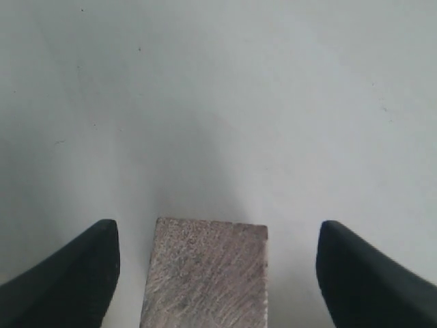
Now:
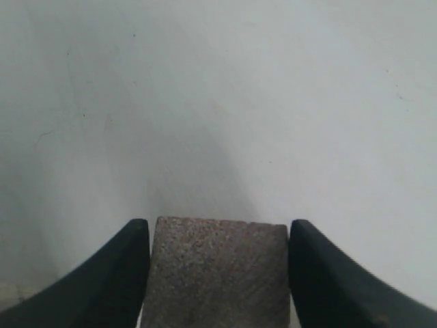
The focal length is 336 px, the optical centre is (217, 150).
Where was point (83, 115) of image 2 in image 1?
[94, 125]
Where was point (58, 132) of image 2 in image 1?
[71, 141]
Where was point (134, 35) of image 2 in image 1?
[140, 49]
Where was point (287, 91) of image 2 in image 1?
[283, 102]
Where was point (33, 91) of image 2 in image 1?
[47, 102]
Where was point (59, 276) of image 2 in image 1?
hidden
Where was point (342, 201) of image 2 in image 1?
[332, 204]
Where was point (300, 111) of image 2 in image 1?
[295, 120]
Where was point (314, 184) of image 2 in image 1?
[307, 188]
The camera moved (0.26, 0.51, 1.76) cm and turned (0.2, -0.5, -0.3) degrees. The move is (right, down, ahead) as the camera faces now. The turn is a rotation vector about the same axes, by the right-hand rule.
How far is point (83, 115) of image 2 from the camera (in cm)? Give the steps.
Match in image 1: (94, 125)
Lens distortion: small
With the camera's turn undone = (94, 125) rotated by (-0.2, 0.5, 0.3) degrees = (97, 126)
Parallax in x = 97 − 83 = 14 px
Pixels from centre = 97 − 217 = -120 px
Depth = (focal length × move right − pixels from centre × move ahead) / parallax = (336 × 0.26 − (-120) × 1.76) / 14 = (87.36 − (-211.2)) / 14 = 298.56 / 14 = 21.3 cm
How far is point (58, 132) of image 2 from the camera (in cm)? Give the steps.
Match in image 1: (71, 141)
Lens distortion: small
With the camera's turn undone = (71, 141) rotated by (-0.2, 0.5, 0.3) degrees = (75, 141)
Parallax in x = 75 − 58 = 17 px
Pixels from centre = 75 − 217 = -142 px
Depth = (focal length × move right − pixels from centre × move ahead) / parallax = (336 × 0.26 − (-142) × 1.76) / 17 = (87.36 − (-249.92)) / 17 = 337.28 / 17 = 19.8 cm
